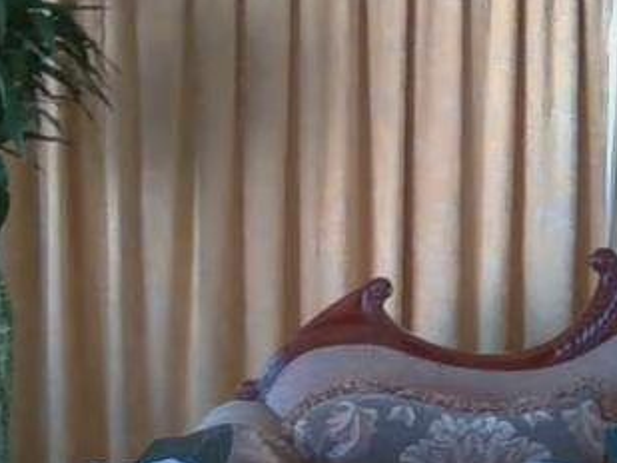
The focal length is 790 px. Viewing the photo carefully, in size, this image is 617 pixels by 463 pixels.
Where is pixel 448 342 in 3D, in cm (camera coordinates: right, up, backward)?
(43.5, -34.5, -240.9)

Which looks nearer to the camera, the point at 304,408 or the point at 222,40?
the point at 304,408

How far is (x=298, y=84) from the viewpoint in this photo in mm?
2476

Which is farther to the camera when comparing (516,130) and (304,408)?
(516,130)

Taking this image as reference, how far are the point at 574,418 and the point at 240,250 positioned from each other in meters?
1.228

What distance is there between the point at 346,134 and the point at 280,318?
24.24 inches

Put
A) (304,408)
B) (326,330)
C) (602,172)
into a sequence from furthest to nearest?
(602,172), (326,330), (304,408)

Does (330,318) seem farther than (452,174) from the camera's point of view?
No

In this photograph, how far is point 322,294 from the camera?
2.480 metres

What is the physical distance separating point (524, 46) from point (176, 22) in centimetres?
107.7

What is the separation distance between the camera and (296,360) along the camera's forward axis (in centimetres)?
192.3

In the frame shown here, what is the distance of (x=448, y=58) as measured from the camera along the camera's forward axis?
240.8cm

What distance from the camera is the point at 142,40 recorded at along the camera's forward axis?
8.232 ft

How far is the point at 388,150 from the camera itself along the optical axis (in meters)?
2.441

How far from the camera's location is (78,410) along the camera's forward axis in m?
2.536

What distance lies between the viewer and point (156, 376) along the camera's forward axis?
100.34 inches

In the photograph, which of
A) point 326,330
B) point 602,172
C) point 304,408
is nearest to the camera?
point 304,408

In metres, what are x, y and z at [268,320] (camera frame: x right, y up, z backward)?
(-0.124, -0.284, -2.517)

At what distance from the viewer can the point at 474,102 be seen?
241.1 centimetres

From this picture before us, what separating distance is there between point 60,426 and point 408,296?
1.170 metres

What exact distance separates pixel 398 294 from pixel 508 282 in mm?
347

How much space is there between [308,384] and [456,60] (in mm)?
1147

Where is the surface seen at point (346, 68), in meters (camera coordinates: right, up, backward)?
(0.120, 0.504, -2.457)
